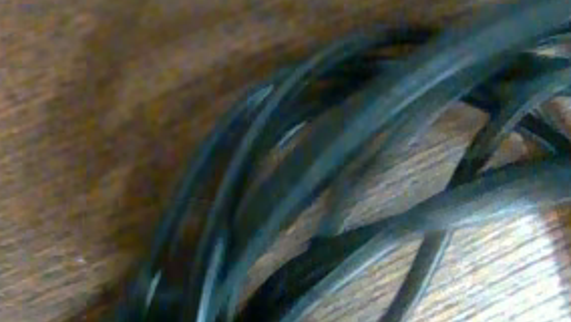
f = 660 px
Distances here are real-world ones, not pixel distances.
What's the spatial distance between point (469,29) and point (137,29)? Round it. Don't use digits.
Answer:
five centimetres
How far does point (11,278) sit from point (31,147)? Round it. Don't use digits.
Answer:
two centimetres
At what distance from the camera does point (137,264) appear? Round it. Don't use digits.
Answer:
ten centimetres
Guess how far point (391,258) is from the lens. Round it. Don't use digits.
Answer:
eleven centimetres
